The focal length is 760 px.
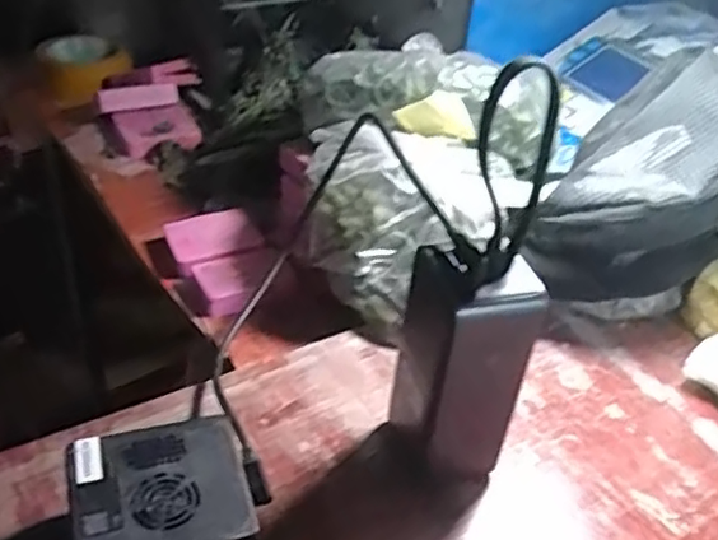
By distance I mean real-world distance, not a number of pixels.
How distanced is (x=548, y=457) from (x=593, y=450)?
3.0 centimetres

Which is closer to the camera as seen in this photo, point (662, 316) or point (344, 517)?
point (344, 517)

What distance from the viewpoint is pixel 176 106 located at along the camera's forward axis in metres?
0.789

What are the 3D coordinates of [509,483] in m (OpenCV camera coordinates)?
(0.085, 0.120, 0.430)

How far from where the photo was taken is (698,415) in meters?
0.477

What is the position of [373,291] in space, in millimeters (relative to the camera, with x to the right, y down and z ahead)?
(10, 14, 504)

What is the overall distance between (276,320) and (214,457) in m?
0.213

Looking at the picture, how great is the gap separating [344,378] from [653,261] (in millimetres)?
241

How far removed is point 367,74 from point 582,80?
0.280 metres

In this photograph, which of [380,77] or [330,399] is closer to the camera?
[330,399]

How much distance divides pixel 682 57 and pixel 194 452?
43.3 cm

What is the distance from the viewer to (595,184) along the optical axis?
51.0 cm

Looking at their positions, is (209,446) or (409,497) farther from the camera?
(409,497)

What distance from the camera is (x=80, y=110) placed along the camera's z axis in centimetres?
78.7

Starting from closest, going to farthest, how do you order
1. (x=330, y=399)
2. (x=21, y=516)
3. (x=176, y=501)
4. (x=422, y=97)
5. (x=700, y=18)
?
1. (x=176, y=501)
2. (x=21, y=516)
3. (x=330, y=399)
4. (x=422, y=97)
5. (x=700, y=18)

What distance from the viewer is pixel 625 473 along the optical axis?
1.435 feet

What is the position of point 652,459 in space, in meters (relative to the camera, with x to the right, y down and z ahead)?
(0.172, 0.111, 0.447)

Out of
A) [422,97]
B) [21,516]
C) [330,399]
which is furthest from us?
[422,97]

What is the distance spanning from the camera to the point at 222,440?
1.189ft

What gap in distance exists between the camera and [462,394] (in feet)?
1.210

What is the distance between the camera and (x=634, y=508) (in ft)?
1.370

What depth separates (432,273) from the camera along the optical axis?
1.200 ft

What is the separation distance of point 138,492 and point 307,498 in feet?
0.321
